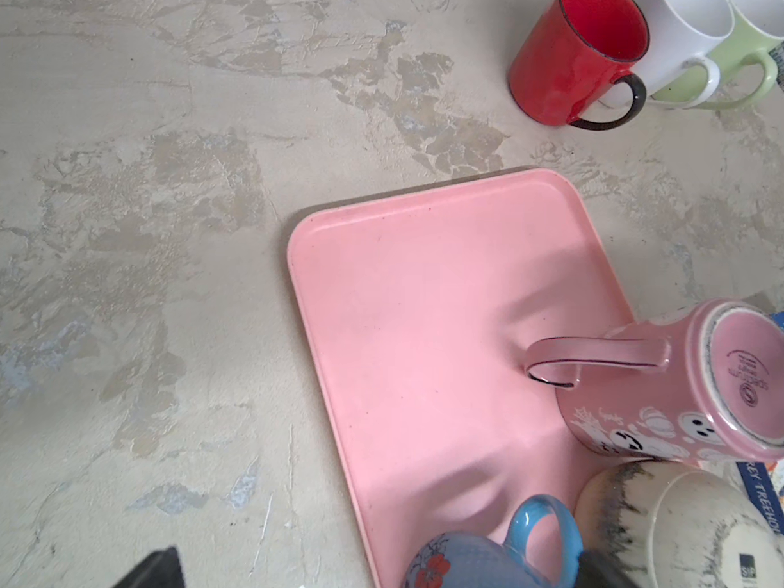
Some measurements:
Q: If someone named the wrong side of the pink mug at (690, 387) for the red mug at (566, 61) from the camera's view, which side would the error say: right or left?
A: right
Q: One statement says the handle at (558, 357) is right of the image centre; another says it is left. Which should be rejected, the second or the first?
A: the second
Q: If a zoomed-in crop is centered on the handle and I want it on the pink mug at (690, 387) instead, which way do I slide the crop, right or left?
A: right
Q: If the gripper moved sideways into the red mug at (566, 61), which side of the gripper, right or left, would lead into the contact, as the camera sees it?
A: right
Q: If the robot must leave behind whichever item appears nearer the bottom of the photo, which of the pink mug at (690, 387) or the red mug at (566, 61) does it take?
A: the red mug
